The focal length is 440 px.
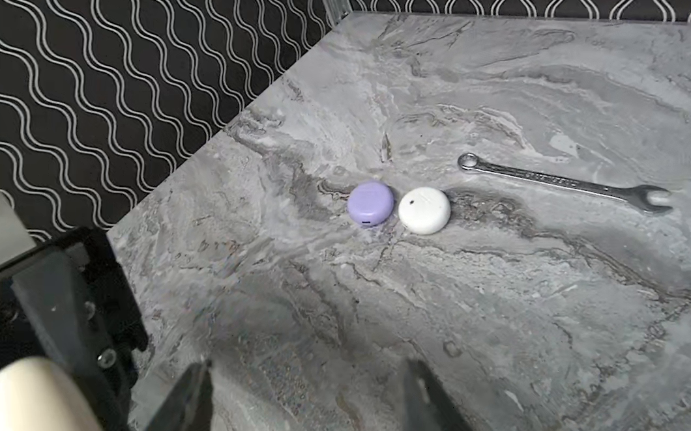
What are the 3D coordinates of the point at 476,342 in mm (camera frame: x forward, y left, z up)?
(366, -98, -87)

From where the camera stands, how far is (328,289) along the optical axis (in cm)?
43.5

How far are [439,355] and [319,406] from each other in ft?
0.33

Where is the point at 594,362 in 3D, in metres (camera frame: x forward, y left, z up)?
(0.336, -0.168, -0.090)

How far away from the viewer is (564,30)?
0.58m

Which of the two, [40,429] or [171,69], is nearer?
[40,429]

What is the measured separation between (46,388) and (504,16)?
0.74 metres

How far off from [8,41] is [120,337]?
493 mm

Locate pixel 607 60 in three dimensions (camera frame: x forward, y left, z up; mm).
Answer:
(518, -303, 172)

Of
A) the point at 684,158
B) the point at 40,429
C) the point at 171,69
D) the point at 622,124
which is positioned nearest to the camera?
the point at 40,429

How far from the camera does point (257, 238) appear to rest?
506 mm

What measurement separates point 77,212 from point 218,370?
1.217ft

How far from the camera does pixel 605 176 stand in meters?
0.42

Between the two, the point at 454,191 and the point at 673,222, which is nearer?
the point at 673,222

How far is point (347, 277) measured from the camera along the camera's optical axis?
43.6cm

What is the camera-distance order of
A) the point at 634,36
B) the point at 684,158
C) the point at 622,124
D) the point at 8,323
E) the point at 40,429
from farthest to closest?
the point at 634,36
the point at 622,124
the point at 684,158
the point at 8,323
the point at 40,429

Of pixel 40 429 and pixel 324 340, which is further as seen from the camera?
pixel 324 340

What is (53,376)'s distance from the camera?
0.11 meters

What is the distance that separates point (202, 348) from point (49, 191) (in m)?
0.35

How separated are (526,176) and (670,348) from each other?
16.8 cm

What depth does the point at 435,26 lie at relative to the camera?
2.253 feet

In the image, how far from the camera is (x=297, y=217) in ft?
1.66

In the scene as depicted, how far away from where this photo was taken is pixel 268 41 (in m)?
0.78
